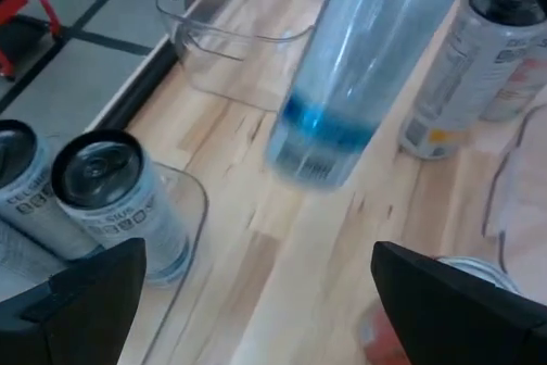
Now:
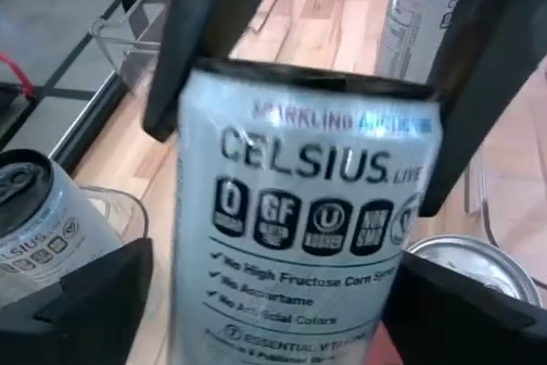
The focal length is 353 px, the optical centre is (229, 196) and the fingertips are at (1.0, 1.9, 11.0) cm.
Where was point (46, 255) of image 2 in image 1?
[129, 224]
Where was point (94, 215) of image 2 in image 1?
[165, 192]
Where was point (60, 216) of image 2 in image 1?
[145, 194]
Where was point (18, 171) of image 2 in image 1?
[112, 149]
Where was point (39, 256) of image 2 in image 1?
[124, 224]
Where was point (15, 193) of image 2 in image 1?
[111, 170]
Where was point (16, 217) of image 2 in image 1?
[114, 191]
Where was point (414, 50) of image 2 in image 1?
[465, 77]
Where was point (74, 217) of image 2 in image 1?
[153, 195]
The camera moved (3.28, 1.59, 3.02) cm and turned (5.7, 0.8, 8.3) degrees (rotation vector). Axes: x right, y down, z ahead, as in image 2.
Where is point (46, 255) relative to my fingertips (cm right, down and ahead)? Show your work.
Match in image 1: (129, 224)
Lens distortion: small
Corrected for the turn = (129, 224) rotated by (-5.7, -0.8, -8.3) degrees = (130, 275)
Shift in x = 130 - 46 = 84 px
Pixels from centre = 130 - 229 = -99 px
Depth = (focal length * move right - pixels from centre * move ahead) / shift = (353 * 3.28 - (-99) * 3.02) / 84 = (1157.84 - (-298.98)) / 84 = 1456.82 / 84 = 17.3 cm
Right of the camera = (x - centre x) * depth / focal length = (46 - 229) * 17.3 / 353 = -9.0 cm
Down from the camera = (y - centre y) * depth / focal length = (255 - 196) * 17.3 / 353 = 2.9 cm
Offset = (right, down, depth) - fingertips = (-9.0, 2.9, 17.3) - (1.0, 1.9, 11.0) = (-10.0, 1.0, 6.3) cm
Between the fingers? no
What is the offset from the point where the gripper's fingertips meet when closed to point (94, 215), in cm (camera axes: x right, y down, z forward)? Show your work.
Match in image 1: (165, 192)
Lens distortion: small
Corrected for the turn = (165, 192) rotated by (-5.7, -0.8, -8.3) degrees = (162, 237)
Shift in x = 162 - 94 = 68 px
Pixels from centre = 162 - 229 = -67 px
Depth = (focal length * move right - pixels from centre * move ahead) / shift = (353 * 3.28 - (-67) * 3.02) / 68 = (1157.84 - (-202.34)) / 68 = 1360.18 / 68 = 20.0 cm
Right of the camera = (x - centre x) * depth / focal length = (94 - 229) * 20.0 / 353 = -7.6 cm
Down from the camera = (y - centre y) * depth / focal length = (215 - 196) * 20.0 / 353 = 1.1 cm
Offset = (right, down, depth) - fingertips = (-7.6, 1.1, 20.0) - (1.0, 1.9, 11.0) = (-8.6, -0.8, 9.0) cm
Between the fingers? no
